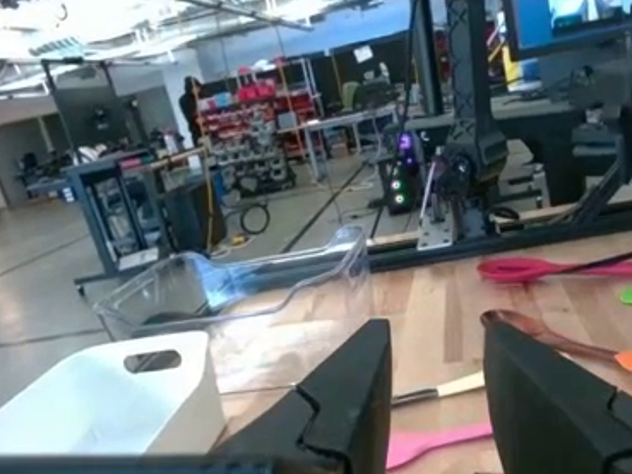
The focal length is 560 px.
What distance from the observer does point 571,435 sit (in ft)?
0.21

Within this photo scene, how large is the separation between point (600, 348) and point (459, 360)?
0.12 m

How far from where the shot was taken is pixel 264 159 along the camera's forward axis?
190.37 inches

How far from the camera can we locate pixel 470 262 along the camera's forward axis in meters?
0.70

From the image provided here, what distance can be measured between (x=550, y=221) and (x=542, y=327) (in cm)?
26.5

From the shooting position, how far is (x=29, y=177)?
5329 millimetres

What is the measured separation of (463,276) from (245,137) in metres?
4.39

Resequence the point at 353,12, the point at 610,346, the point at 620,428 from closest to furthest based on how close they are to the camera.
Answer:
the point at 620,428, the point at 610,346, the point at 353,12

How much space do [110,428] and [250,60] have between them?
4.95 meters

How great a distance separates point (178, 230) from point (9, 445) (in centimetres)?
347.1

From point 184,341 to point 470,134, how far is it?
432 millimetres

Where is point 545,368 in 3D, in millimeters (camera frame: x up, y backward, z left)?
(-20, -79, -34)

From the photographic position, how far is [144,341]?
1.704 ft

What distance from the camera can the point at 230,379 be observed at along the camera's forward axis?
0.53 meters

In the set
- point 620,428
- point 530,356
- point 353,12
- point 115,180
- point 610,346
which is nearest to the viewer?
point 620,428

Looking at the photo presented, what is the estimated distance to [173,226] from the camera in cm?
384.4

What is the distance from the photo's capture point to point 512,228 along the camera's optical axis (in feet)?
2.49

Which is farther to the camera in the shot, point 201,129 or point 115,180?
point 201,129

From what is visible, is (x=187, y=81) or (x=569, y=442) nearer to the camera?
(x=569, y=442)

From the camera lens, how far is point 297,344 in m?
0.53

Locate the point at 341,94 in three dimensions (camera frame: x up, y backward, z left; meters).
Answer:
(1.232, -4.838, -0.237)

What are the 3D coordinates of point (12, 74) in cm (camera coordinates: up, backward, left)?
(142.5, -522.9, 262.5)

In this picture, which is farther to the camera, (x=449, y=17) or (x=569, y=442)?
(x=449, y=17)
